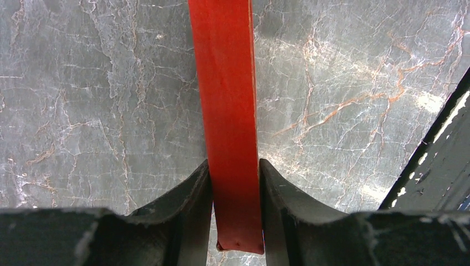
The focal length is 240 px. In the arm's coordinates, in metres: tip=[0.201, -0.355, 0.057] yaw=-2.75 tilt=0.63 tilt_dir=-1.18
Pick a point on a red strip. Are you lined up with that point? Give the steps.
Red strip: at (220, 16)
Spot straight below the gripper: (235, 163)
Gap right in the image ≈ -0.004 m
Gap up in the image ≈ 0.076 m
Image right, in the arm's axes = (cos(yaw), sin(yaw)) = (cos(-2.75), sin(-2.75)) = (-0.924, -0.382)
Image up, in the arm's axes = (-sin(yaw), cos(yaw)) = (0.382, -0.924)
Move = gap right * image right + gap up * image up = -0.004 * (-0.924, -0.382) + 0.076 * (0.382, -0.924) = (0.033, -0.069) m
New position = tip + move = (0.201, -0.355) + (0.033, -0.069) = (0.234, -0.424) m
Distance to move = sqrt(0.033^2 + (-0.069)^2) = 0.076 m
Lined up (within 0.02 m)? 0.076 >= 0.02, so no
